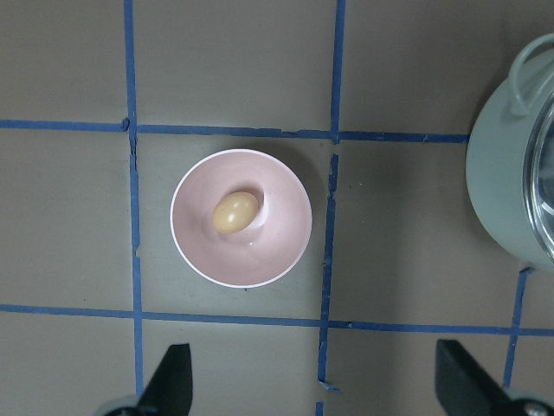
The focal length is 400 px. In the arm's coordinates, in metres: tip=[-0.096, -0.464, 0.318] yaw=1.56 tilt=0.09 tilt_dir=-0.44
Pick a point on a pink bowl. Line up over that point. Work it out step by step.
Pink bowl: pixel (251, 257)
Going straight down, the gripper lands at: (300, 210)
Error right in the image ≈ -0.059 m
Error up in the image ≈ -0.060 m
Image right, in the arm's axes = (cos(yaw), sin(yaw)) = (cos(1.56), sin(1.56)) = (0.011, 1.000)
Image up, in the arm's axes = (-sin(yaw), cos(yaw)) = (-1.000, 0.011)
Move = error right × image right + error up × image up = -0.059 × (0.011, 1.000) + (-0.060) × (-1.000, 0.011) = (0.059, -0.060) m
Goal = tip + move = (-0.096, -0.464) + (0.059, -0.060) = (-0.037, -0.524) m
Distance to move = √(0.059² + (-0.060)²) = 0.084 m
Lined up before moving (within 0.02 m)? 0.084 ≥ 0.02, so no
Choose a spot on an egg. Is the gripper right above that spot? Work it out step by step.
Egg: pixel (235, 211)
Going straight down, the gripper lands at: (300, 210)
Error right in the image ≈ -0.073 m
Error up in the image ≈ 0.000 m
Image right, in the arm's axes = (cos(yaw), sin(yaw)) = (cos(1.56), sin(1.56)) = (0.011, 1.000)
Image up, in the arm's axes = (-sin(yaw), cos(yaw)) = (-1.000, 0.011)
Move = error right × image right + error up × image up = -0.073 × (0.011, 1.000) + 0.000 × (-1.000, 0.011) = (-0.001, -0.073) m
Goal = tip + move = (-0.096, -0.464) + (-0.001, -0.073) = (-0.097, -0.537) m
Distance to move = √((-0.001)² + (-0.073)²) = 0.073 m
Lined up (within 0.02 m)? 0.073 ≥ 0.02, so no
